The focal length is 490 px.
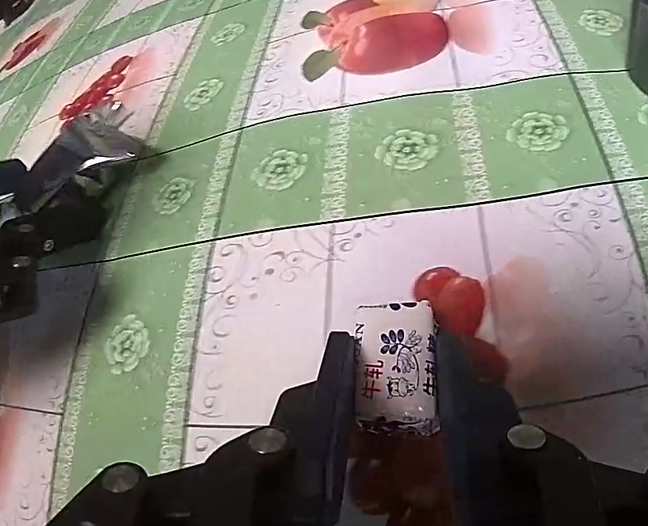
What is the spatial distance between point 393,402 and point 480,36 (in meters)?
0.17

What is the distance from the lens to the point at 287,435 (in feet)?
0.27

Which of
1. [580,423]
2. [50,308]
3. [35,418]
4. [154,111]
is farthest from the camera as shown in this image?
[154,111]

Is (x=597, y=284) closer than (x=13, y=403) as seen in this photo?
Yes

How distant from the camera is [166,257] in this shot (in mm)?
183

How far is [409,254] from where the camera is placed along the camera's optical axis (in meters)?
0.15

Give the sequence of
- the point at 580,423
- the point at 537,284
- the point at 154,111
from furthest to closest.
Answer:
the point at 154,111
the point at 537,284
the point at 580,423

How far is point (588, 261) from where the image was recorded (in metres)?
0.13

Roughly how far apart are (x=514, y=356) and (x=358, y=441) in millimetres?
48

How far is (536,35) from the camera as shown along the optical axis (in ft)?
0.61

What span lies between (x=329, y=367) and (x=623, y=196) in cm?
10.7

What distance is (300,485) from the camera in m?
0.07

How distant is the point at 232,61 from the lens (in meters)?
0.25

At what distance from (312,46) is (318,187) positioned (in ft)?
0.31

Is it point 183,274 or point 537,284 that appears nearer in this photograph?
point 537,284

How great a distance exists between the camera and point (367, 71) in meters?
0.20

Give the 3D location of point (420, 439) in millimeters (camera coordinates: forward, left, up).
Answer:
(119, -24, -46)

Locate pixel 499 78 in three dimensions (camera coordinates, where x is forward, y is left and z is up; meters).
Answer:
(0.177, -0.070, 0.074)

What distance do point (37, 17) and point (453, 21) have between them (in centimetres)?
56.9

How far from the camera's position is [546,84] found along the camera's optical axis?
168mm

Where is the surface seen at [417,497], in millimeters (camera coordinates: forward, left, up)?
(112, -22, -60)

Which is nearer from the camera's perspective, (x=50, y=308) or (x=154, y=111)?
(x=50, y=308)

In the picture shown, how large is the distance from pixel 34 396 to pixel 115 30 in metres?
0.30
